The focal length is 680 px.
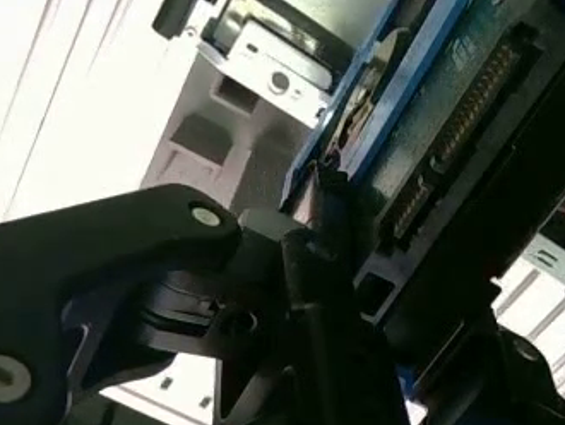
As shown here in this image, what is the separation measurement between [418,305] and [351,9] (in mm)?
200

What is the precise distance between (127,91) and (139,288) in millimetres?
413

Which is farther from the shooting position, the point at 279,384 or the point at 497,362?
the point at 497,362

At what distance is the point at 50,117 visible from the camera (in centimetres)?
51.3

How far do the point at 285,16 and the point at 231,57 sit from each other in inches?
1.13

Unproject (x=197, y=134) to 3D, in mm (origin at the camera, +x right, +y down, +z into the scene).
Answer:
(-57, -53, 483)

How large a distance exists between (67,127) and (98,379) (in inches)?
17.48

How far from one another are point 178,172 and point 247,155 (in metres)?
0.054

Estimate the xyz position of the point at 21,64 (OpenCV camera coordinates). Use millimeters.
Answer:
(-180, -101, 497)

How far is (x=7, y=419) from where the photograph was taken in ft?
0.216

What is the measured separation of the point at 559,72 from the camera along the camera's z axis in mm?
104

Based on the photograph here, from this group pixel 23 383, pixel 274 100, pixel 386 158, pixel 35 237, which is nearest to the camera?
pixel 23 383

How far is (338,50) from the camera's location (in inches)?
11.88

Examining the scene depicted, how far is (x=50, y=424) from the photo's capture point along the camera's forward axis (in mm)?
68

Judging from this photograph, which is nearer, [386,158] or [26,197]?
[386,158]

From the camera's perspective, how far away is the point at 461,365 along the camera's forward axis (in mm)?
123

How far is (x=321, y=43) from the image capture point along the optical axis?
302mm

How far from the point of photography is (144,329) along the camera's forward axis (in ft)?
0.347

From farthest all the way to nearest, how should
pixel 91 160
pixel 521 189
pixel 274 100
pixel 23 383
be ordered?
pixel 91 160 > pixel 274 100 > pixel 521 189 > pixel 23 383

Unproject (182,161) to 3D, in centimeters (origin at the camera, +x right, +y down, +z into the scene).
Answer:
(-7.2, -3.6, 50.7)

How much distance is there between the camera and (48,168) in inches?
20.99
